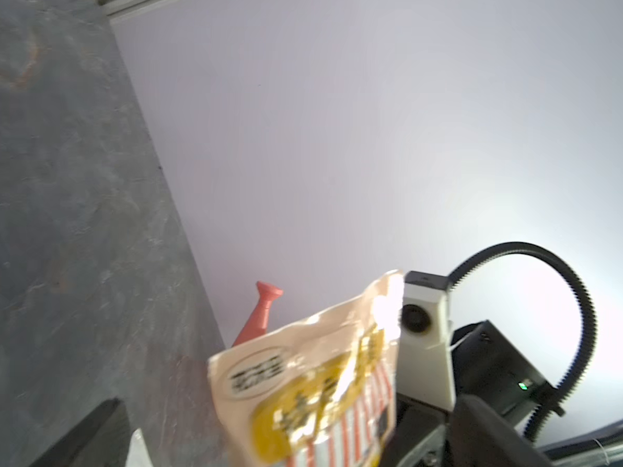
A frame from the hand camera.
The distance separating the packet @ <303, 386> from the fingertips is 1.3 inches.
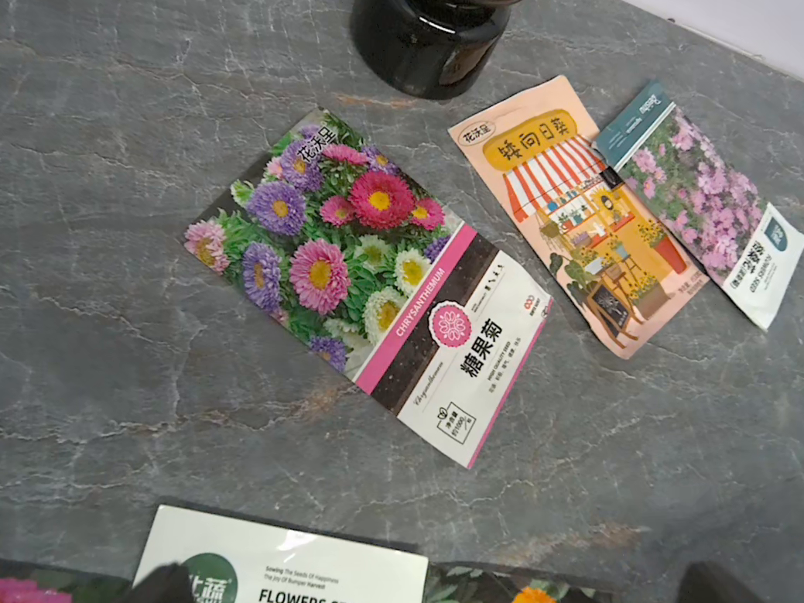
The distance separating the lilac-flowered packet @ <726, 224> from the fingertips is 15.0 inches.
